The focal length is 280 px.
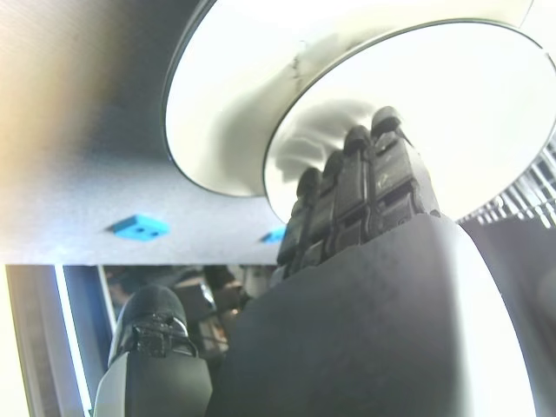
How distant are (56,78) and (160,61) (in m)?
0.04

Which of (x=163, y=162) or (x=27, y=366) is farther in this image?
(x=27, y=366)

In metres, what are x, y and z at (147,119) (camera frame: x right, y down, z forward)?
(-0.074, -0.050, 0.140)

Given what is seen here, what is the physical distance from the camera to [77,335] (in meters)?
0.43

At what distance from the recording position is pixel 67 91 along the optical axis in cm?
11.0

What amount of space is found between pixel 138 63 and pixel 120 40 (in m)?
0.01

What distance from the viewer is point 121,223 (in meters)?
0.23

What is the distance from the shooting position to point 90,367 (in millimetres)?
428

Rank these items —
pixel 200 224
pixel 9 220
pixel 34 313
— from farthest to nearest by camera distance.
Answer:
pixel 34 313
pixel 200 224
pixel 9 220

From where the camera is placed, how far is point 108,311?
1.636 feet

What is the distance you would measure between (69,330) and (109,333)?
0.06 metres

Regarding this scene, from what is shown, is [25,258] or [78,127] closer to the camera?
[78,127]

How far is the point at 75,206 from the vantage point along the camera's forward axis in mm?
184

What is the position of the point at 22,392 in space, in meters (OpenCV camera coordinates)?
(-0.351, 0.218, 0.350)

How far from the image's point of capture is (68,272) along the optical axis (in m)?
0.47

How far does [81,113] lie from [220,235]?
0.824 feet

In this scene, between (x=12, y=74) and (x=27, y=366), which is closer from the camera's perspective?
(x=12, y=74)

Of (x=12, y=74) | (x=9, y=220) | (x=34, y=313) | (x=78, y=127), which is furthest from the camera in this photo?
(x=34, y=313)

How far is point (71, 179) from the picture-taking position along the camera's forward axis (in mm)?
159

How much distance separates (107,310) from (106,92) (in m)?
0.50

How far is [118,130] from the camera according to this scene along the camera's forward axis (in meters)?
0.14

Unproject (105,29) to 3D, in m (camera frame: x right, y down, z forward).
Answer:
(-0.065, -0.066, 0.095)

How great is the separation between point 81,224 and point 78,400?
0.35 metres
